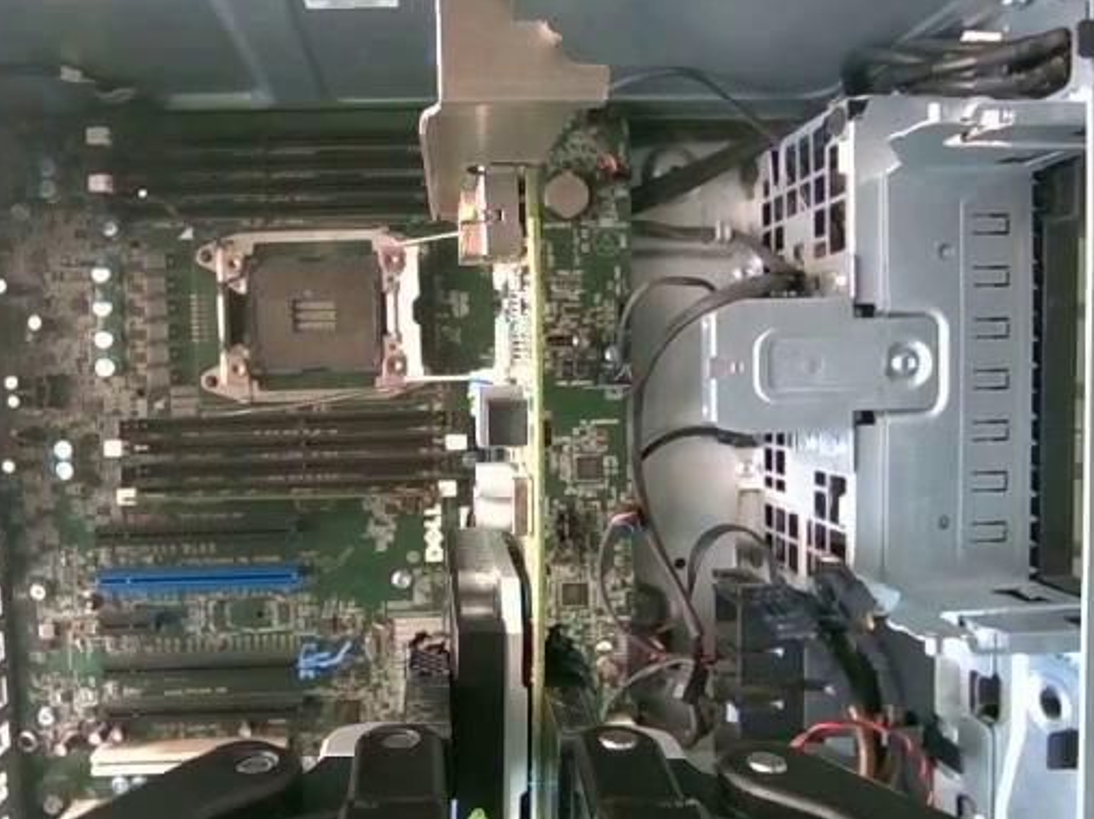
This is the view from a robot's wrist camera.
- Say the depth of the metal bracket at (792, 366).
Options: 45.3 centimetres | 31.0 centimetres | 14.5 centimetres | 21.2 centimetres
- 31.0 centimetres
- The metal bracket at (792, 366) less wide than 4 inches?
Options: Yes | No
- Yes
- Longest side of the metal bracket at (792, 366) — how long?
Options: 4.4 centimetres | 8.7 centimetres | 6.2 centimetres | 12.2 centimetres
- 8.7 centimetres
